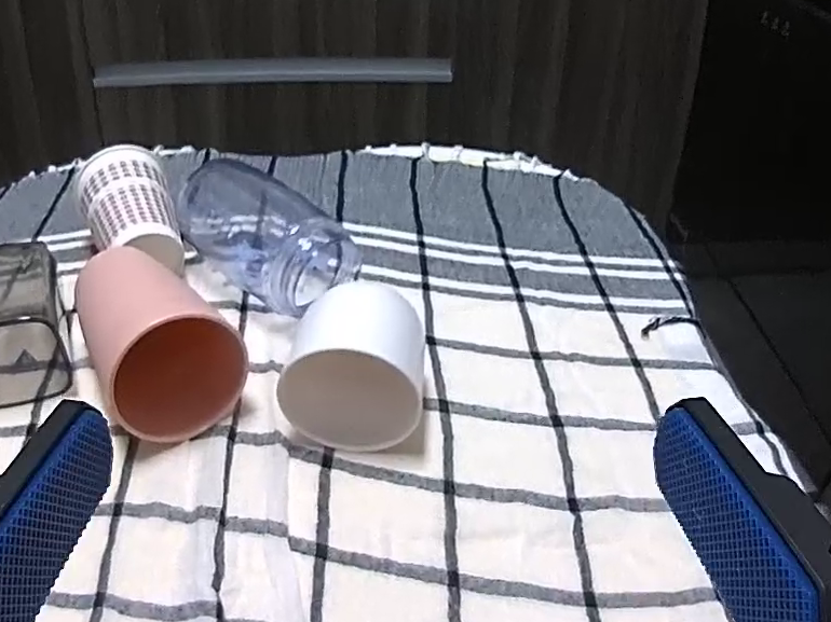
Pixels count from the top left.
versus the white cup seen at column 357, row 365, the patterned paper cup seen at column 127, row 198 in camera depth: farther
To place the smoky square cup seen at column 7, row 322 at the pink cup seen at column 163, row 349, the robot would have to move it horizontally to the right in the image.
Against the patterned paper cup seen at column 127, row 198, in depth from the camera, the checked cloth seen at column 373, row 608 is closer.
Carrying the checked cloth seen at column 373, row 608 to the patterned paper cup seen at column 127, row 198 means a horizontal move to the left in the frame.
